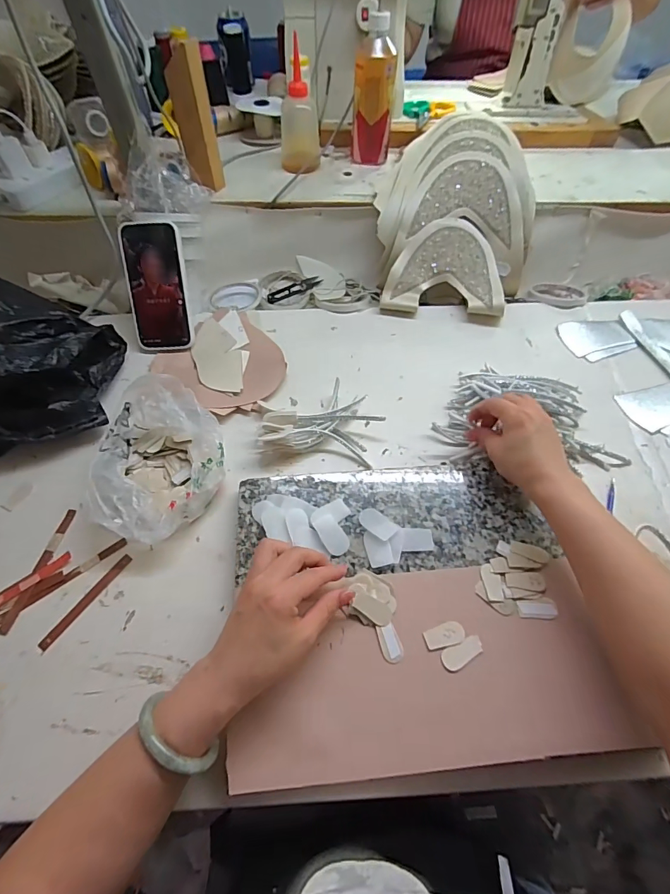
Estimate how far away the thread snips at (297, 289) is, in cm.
69.8
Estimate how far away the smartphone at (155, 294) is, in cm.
58.0
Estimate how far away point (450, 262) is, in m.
0.621
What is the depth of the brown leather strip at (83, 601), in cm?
42.5
